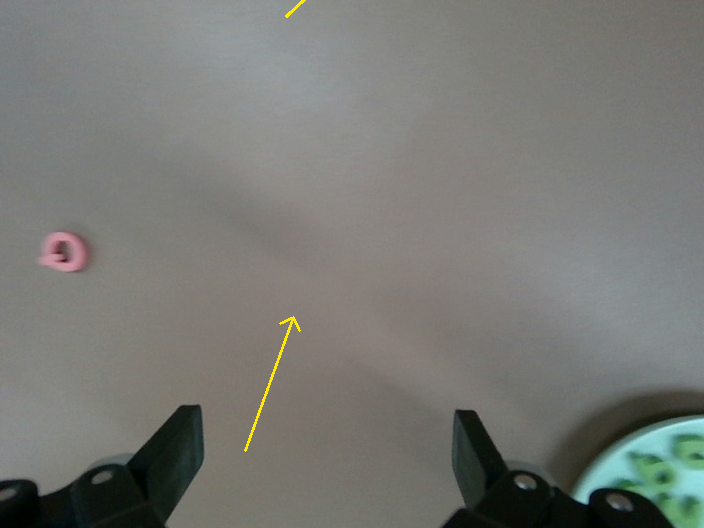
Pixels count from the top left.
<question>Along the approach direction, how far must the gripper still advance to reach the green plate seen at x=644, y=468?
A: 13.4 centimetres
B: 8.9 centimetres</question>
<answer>A</answer>
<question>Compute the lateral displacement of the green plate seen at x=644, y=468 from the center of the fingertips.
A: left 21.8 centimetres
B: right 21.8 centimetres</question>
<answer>B</answer>
